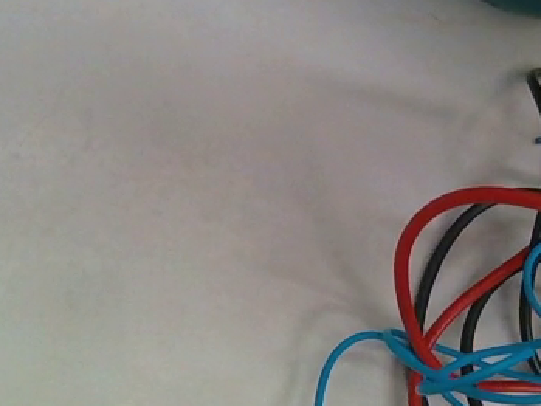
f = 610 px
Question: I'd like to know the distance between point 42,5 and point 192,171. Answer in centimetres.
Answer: ~4.6cm

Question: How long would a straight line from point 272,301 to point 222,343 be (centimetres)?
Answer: ~1.5cm

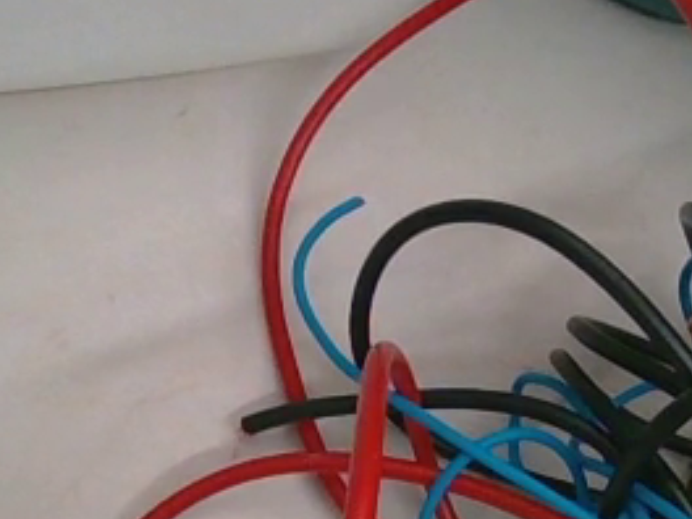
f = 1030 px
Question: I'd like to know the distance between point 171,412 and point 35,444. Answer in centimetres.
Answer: ~2.2cm

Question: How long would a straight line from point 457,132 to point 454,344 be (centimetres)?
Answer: ~4.8cm

